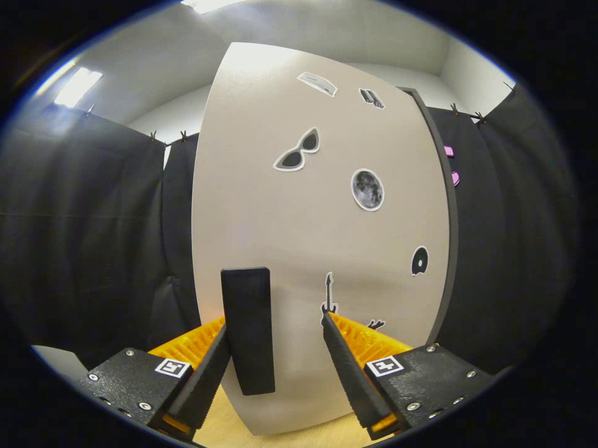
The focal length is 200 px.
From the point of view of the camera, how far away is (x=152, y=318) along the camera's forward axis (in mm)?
875

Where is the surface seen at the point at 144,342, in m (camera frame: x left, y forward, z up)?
(0.930, 0.765, -0.835)

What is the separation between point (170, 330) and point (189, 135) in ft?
4.81

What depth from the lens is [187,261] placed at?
3.350ft

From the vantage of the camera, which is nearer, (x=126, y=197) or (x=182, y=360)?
(x=182, y=360)

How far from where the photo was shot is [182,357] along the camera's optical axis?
6.9 cm

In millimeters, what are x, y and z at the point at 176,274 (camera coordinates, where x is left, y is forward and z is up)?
(723, 1023, -339)

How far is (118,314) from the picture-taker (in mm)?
703

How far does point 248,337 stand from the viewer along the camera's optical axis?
11.1 cm

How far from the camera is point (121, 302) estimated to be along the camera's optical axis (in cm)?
75.1

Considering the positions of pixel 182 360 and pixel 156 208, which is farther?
pixel 156 208

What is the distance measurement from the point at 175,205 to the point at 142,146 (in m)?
0.56

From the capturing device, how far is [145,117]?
5.200 feet

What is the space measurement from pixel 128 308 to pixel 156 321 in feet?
0.68

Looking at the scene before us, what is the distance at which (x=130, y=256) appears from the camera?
2.860 ft

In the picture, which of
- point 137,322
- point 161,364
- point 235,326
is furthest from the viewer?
point 137,322

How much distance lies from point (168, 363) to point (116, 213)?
1.25 metres

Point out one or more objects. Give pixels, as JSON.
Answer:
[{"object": "guitar", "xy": [329, 297]}, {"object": "dark edge strip", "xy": [453, 236]}, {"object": "shoe cabinet door", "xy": [277, 205]}, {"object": "moon", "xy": [367, 189]}]
